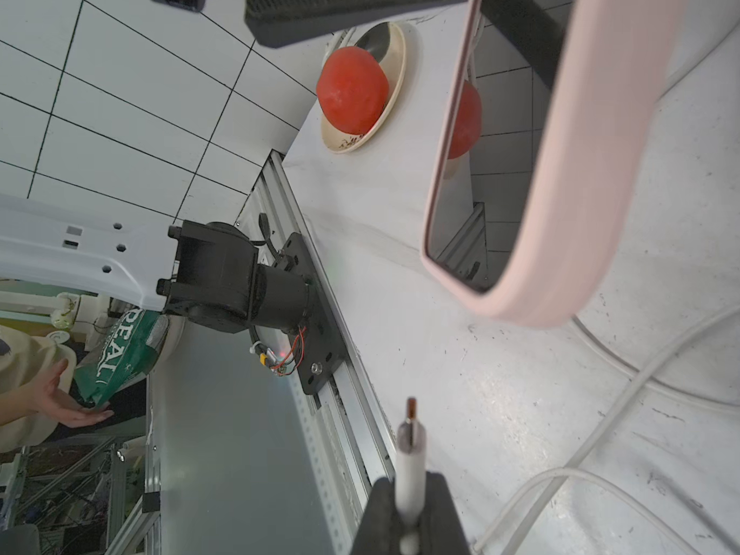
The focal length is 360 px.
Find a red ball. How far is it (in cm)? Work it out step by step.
Position in the image: (353, 80)
Edges: (319, 78), (385, 102)
Span in the image = √((385 - 319)² + (102 - 78)²) = 70 px
Physical span ≈ 7.4 cm
Distance = focal length · physical span / span in the image = 360 · 7.4 / 70 = 38.1 cm
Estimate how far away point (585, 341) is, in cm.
21.5
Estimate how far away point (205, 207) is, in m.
0.634
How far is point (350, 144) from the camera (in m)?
0.444
